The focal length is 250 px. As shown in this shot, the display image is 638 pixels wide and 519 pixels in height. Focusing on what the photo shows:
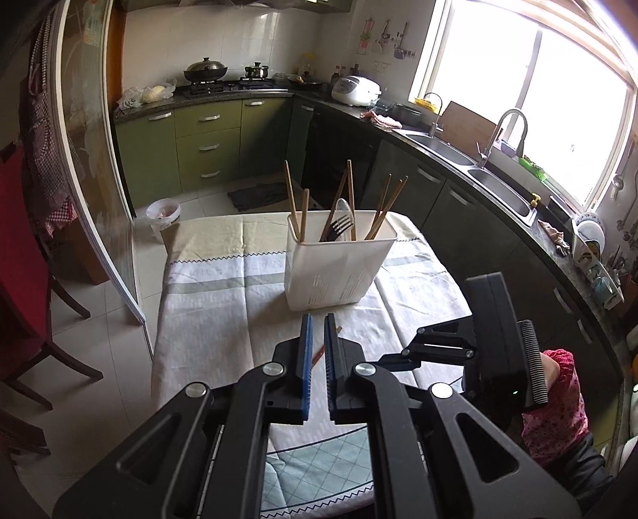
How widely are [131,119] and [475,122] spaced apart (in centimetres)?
207.6

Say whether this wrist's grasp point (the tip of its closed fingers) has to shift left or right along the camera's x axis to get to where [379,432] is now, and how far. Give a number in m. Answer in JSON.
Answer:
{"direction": "right", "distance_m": 0.017}

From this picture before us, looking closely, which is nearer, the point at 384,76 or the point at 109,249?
the point at 109,249

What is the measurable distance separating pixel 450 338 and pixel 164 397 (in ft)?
1.21

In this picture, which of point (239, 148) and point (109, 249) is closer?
point (109, 249)

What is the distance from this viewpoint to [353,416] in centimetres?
6.7

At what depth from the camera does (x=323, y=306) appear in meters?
0.41

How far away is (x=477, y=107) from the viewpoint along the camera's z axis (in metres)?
1.09

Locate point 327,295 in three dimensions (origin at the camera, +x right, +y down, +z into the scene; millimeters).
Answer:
(17, 53, 384)

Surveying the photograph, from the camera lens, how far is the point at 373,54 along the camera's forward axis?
137.8cm

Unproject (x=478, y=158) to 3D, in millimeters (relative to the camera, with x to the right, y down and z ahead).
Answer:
(900, -575, 1065)

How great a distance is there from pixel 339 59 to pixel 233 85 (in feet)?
3.01

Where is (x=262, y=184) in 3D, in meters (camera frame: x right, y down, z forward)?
(-0.449, -0.640, 1.938)

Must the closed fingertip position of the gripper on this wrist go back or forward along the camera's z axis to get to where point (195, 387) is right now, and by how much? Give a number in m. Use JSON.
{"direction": "back", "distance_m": 0.066}

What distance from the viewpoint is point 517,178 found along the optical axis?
993 mm

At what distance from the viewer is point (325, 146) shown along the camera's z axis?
1.46 meters

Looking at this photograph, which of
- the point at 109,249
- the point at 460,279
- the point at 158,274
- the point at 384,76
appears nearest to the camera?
the point at 109,249

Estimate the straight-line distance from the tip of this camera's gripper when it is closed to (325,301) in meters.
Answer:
0.27

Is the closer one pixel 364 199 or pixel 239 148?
pixel 364 199

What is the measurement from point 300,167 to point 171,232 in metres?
1.46

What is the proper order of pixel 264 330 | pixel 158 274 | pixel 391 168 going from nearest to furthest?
pixel 264 330, pixel 391 168, pixel 158 274

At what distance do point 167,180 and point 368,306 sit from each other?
1679mm

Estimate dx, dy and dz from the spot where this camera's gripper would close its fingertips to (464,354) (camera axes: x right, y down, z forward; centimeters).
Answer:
(13.7, 5.1, 5.5)

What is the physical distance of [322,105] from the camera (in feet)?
4.34

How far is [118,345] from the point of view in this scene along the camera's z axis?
86.6cm

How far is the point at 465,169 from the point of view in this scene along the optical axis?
3.059 ft

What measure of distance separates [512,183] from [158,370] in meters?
1.65
